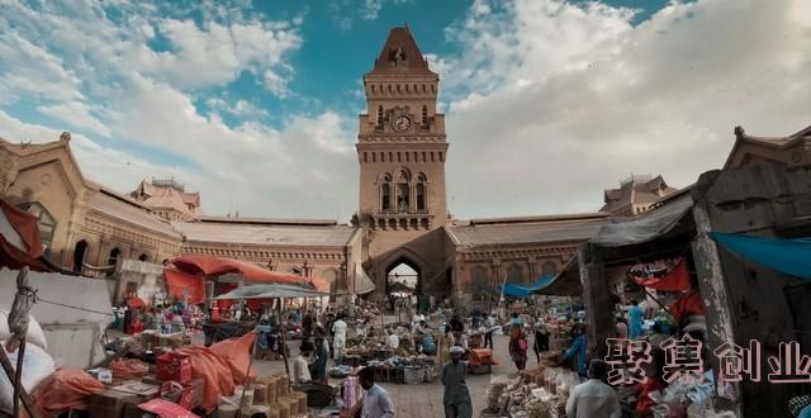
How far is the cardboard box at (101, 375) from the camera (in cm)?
559.4
